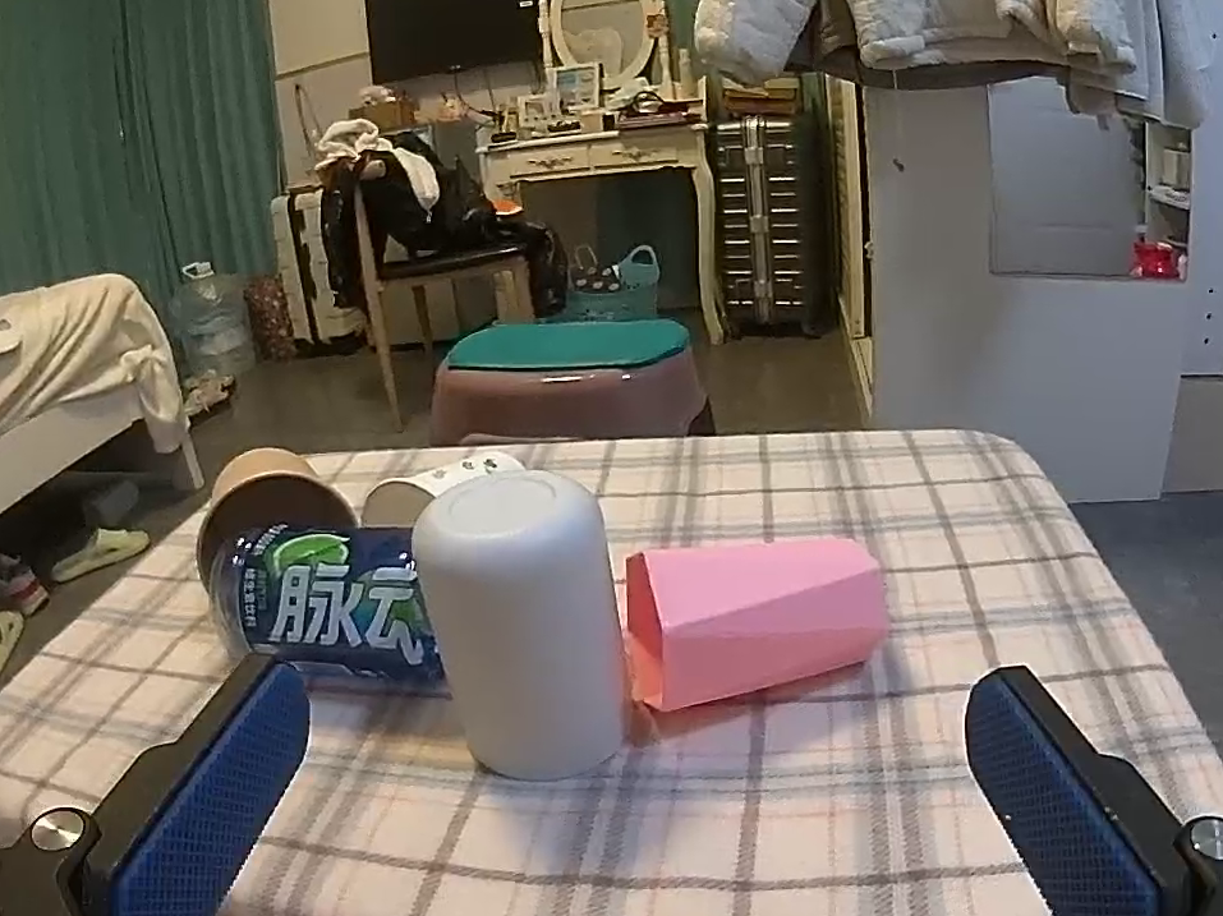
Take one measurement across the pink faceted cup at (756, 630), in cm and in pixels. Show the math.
True span ≈ 5.8 cm
Opposite edges: (748, 541), (762, 690)
Span in pixels = sqrt((762 - 748)^2 + (690 - 541)^2) = 150 px
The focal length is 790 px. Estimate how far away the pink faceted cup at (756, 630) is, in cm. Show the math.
Distance = focal length * true span / span in pixels = 790 * 5.8 / 150 = 30.5 cm
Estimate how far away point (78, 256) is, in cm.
286.7
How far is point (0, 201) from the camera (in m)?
2.38
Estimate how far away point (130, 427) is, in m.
1.70
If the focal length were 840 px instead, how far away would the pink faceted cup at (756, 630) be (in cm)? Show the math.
Distance = focal length * true span / span in pixels = 840 * 5.8 / 150 = 32.5 cm
